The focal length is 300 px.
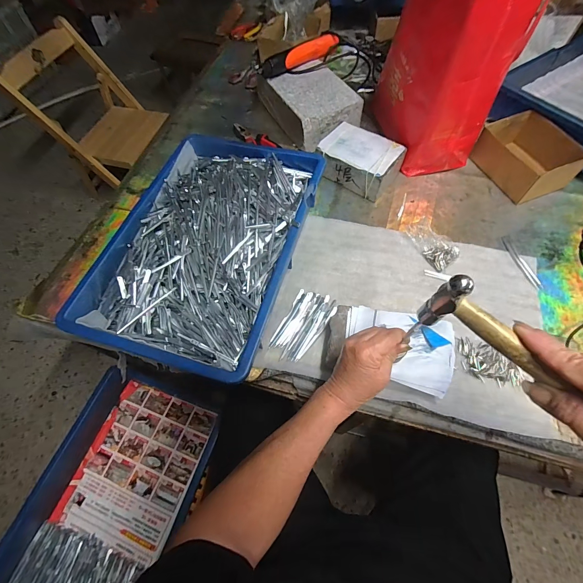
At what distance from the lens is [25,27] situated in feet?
4.338

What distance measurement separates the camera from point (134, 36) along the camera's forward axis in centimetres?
179.0

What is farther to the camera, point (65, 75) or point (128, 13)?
point (128, 13)

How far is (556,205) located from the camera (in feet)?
1.841

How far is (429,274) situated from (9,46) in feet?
6.223

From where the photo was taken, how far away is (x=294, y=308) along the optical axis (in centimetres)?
48.9

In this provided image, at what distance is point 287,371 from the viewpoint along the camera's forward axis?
0.443 m

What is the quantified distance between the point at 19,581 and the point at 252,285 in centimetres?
64.2

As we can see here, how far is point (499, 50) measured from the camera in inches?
16.78

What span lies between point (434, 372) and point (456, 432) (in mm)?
87

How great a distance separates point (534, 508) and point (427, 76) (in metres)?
1.005

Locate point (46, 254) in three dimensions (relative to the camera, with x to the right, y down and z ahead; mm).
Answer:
(-936, -141, 1164)

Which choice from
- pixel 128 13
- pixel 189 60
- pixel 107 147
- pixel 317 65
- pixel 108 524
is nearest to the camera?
pixel 108 524

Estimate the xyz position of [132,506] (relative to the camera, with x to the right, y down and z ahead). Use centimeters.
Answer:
(-30.8, 41.6, 58.9)

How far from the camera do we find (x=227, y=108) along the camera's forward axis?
0.735m

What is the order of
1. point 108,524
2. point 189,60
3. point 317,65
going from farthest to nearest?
1. point 189,60
2. point 317,65
3. point 108,524

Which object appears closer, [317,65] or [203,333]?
[203,333]

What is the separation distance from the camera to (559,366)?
0.659 feet

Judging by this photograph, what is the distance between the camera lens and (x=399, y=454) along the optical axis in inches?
21.10

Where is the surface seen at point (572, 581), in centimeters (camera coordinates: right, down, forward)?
(64.2, 66.2, 69.5)

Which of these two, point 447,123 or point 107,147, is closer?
point 447,123

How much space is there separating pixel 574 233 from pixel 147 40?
238.1 centimetres

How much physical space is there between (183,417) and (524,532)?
869 mm
